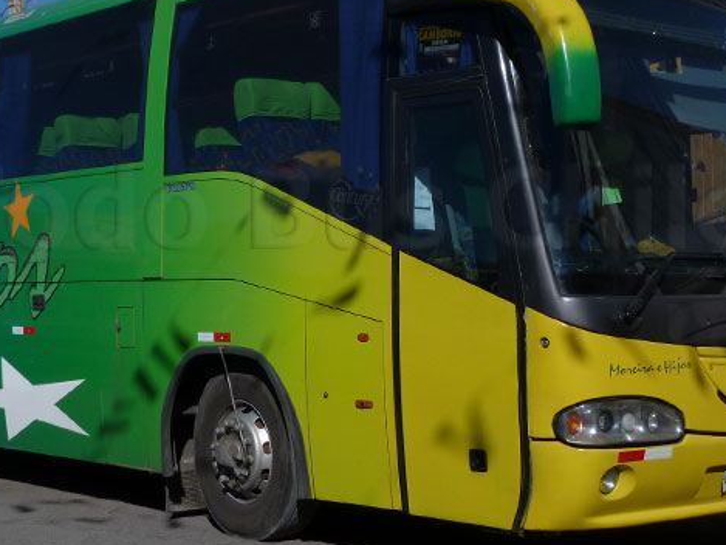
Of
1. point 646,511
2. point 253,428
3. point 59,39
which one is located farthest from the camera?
point 59,39

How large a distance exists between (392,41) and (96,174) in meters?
2.81

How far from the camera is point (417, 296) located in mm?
6952

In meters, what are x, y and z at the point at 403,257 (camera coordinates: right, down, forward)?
(0.20, -0.08, 7.03)

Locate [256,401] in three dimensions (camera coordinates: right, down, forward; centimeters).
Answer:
(-62, 74, 798)

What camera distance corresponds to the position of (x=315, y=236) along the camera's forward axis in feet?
24.6

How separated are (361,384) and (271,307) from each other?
819 mm

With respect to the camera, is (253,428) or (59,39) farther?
(59,39)

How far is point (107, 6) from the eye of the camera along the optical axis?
9296mm

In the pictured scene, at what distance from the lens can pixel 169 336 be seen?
27.9 ft

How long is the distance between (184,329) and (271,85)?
1595 millimetres

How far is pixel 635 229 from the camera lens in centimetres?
668

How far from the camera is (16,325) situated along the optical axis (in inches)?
394

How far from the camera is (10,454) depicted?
13.2m

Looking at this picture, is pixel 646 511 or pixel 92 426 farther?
pixel 92 426

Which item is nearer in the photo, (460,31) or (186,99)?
(460,31)

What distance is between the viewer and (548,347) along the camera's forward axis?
637 centimetres

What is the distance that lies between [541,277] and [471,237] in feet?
1.57

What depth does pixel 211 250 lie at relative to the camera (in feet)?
26.8

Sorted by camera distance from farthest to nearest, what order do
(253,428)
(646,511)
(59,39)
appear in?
(59,39), (253,428), (646,511)

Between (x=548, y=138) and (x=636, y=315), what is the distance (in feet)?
3.04

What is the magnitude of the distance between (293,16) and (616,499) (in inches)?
127

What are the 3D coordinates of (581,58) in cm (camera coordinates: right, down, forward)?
(91, -89, 575)
